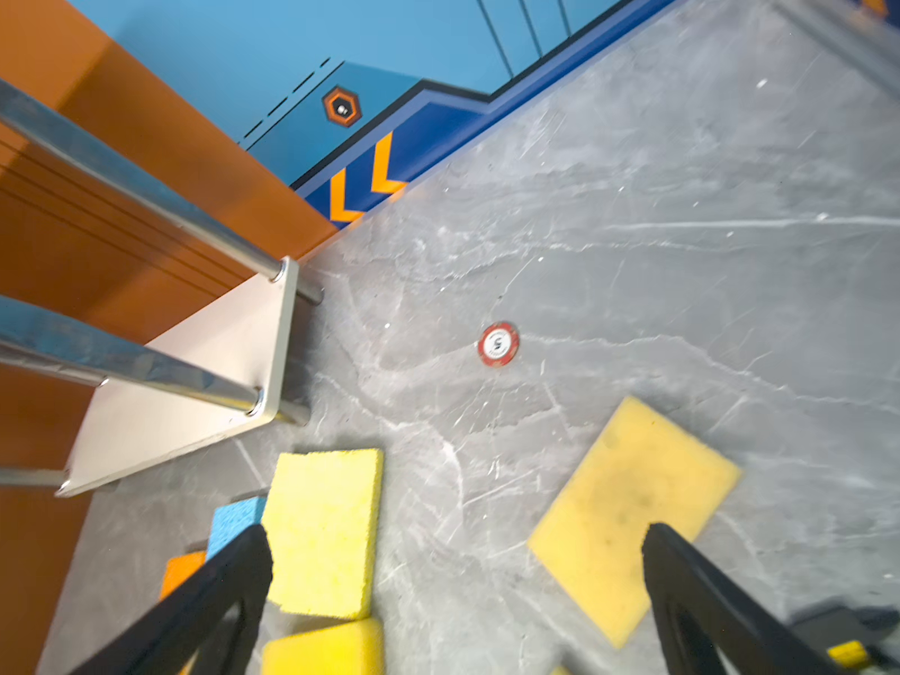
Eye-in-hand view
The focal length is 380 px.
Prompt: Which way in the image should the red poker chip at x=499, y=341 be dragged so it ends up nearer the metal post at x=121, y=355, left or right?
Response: Left.

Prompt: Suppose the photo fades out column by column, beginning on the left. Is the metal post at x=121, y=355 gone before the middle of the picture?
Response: Yes.

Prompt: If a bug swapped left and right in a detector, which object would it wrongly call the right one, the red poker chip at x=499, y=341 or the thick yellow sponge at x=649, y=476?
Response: The red poker chip.

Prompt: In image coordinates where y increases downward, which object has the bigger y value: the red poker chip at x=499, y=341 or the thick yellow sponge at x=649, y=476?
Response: The thick yellow sponge.

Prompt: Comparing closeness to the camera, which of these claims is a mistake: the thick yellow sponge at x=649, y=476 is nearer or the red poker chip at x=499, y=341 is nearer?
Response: The red poker chip is nearer.

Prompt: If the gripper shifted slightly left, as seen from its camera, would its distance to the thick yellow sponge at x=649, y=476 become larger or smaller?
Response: Larger.

